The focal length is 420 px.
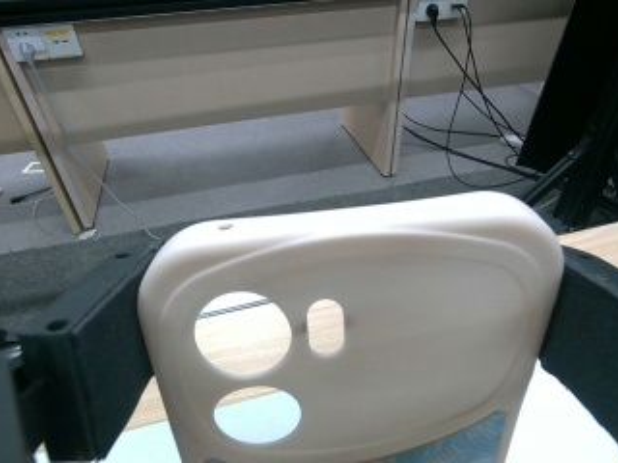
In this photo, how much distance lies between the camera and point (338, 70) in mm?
1404

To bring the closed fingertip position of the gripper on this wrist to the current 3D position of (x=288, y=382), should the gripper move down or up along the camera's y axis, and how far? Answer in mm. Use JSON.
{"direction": "down", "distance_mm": 24}

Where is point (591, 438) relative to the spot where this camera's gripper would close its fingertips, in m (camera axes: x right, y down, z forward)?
(0.160, 0.118, 0.136)

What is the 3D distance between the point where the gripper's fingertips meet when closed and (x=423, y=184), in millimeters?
1638

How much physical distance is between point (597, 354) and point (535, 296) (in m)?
0.014

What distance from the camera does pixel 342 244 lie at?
0.075 meters

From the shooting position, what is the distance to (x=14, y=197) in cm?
174.1

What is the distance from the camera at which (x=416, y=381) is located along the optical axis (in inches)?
3.47

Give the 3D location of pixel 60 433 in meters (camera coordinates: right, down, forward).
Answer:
(-0.039, 0.032, 0.065)

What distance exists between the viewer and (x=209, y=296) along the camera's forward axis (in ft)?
0.251

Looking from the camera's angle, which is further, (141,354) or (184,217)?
(184,217)

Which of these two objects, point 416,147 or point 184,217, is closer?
point 184,217

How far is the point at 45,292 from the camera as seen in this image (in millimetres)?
1318

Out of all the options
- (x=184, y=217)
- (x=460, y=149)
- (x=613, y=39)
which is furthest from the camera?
(x=460, y=149)

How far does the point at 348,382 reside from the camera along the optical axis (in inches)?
3.43

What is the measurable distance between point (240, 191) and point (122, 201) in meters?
0.475

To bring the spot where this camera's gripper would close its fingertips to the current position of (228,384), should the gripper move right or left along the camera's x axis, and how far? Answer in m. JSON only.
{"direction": "left", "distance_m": 0.026}

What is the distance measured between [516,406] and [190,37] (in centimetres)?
135.3

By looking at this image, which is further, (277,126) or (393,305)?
(277,126)

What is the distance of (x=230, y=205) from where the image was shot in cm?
162.5

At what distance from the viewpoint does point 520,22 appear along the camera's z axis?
4.687ft

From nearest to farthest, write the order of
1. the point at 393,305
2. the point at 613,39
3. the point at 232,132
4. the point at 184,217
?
the point at 393,305 < the point at 613,39 < the point at 184,217 < the point at 232,132

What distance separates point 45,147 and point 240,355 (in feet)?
4.322

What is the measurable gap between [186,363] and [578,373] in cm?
7.7

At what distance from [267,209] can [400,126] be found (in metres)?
0.597

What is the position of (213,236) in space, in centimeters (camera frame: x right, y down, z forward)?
(-1.7, 0.1, 7.6)

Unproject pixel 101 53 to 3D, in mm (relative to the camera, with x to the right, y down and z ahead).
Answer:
(-598, -515, 1201)
